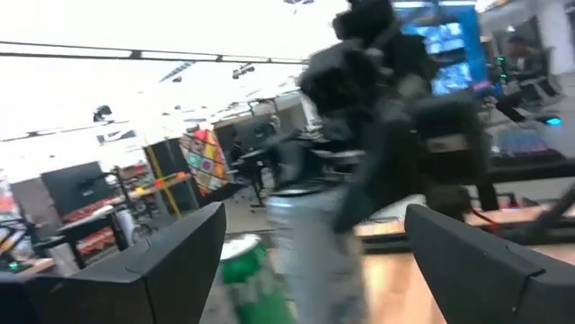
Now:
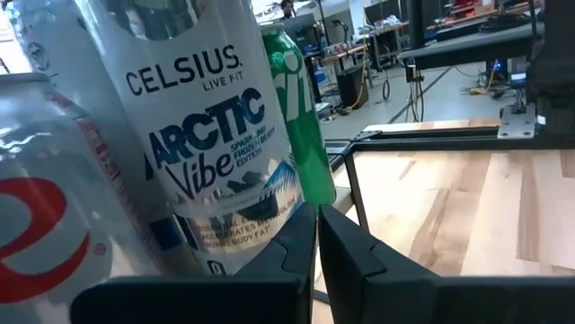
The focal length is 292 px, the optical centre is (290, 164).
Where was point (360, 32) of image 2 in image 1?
[312, 126]
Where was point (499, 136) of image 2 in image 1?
hidden
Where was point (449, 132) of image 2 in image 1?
[384, 238]
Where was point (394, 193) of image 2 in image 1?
hidden
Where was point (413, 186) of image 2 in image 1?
hidden
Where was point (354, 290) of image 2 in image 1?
on the gripper
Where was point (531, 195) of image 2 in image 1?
hidden
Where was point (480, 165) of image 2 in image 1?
[406, 268]
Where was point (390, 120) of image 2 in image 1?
hidden
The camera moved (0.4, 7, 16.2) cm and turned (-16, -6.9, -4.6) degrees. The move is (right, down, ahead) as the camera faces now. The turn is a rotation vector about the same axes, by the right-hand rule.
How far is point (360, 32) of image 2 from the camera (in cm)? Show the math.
Same point in image 1: (312, 126)
Lens distortion: small
Corrected for the turn = (312, 126) rotated by (16, 6.9, 4.6) degrees = (358, 40)
Disparity in y = 40 - 32 = 8 px, too small to triangulate
Estimated depth: about 471.6 cm
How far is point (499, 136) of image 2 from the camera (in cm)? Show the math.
Same point in image 1: hidden, so can't triangulate
Estimated depth: about 51.1 cm
